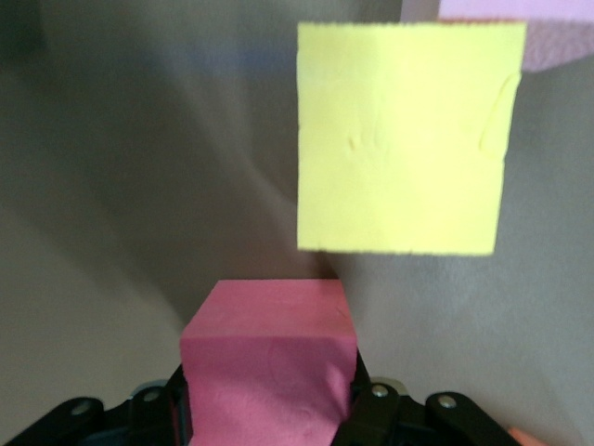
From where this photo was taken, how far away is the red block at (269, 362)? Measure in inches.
4.4 in from the camera.
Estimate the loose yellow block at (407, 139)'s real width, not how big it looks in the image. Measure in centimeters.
5.8 cm or so.
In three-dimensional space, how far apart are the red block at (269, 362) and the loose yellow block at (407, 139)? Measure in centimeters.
Around 7.9 cm, point to point.
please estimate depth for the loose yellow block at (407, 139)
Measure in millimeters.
The loose yellow block at (407, 139) sits about 99 mm away.
